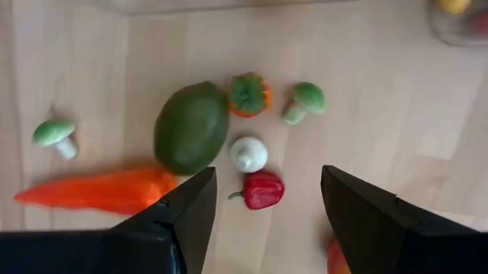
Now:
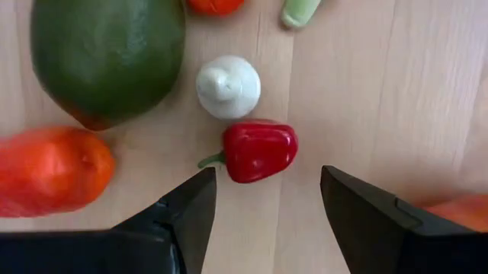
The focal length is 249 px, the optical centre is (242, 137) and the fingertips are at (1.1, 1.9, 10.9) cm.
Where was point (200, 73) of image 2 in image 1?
[234, 145]
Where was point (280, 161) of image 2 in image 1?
[274, 199]
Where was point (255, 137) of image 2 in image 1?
[261, 186]
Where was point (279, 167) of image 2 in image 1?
[273, 202]
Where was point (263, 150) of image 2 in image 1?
[265, 192]
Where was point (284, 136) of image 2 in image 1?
[277, 186]
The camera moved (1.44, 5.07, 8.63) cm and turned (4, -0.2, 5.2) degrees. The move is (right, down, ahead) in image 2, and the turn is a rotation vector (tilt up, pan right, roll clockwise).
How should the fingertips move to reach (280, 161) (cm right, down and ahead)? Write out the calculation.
Match in image 1: (274, 199)
Lens distortion: small
Corrected for the turn = (274, 199) rotated by (-4, 0.2, -5.2) degrees = (282, 215)
Disparity in y = 215 - 161 = 54 px
Pixels from centre = 215 - 137 = 78 px
Depth = (focal length * move down - pixels from centre * move ahead) / disparity = (249 * 5.07 - 78 * 8.63) / 54 = (1262.43 - 673.14) / 54 = 589.29 / 54 = 10.9 cm
Right of the camera = (x - centre x) * depth / focal length = (280 - 242) * 10.9 / 249 = 1.7 cm
Down from the camera = (y - centre y) * depth / focal length = (161 - 137) * 10.9 / 249 = 1.1 cm
From the fingertips = (right, down, depth) - fingertips = (1.7, 1.1, 10.9) - (1.1, 1.9, 10.9) = (0.6, -0.8, 0.0) cm
Is that point where the fingertips would close? yes
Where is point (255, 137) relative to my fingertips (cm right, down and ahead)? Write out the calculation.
Match in image 1: (261, 186)
Lens distortion: small
Corrected for the turn = (261, 186) rotated by (-4, 0.2, -5.2) degrees = (267, 202)
Disparity in y = 202 - 137 = 65 px
Pixels from centre = 202 - 137 = 65 px
Depth = (focal length * move down - pixels from centre * move ahead) / disparity = (249 * 5.07 - 65 * 8.63) / 65 = (1262.43 - 560.95) / 65 = 701.48 / 65 = 10.8 cm
Right of the camera = (x - centre x) * depth / focal length = (255 - 242) * 10.8 / 249 = 0.6 cm
Down from the camera = (y - centre y) * depth / focal length = (137 - 137) * 10.8 / 249 = 0.0 cm
From the fingertips = (right, down, depth) - fingertips = (0.6, 0.0, 10.8) - (1.1, 1.9, 10.9) = (-0.5, -1.9, -0.1) cm
Is that point where the fingertips would close? maybe
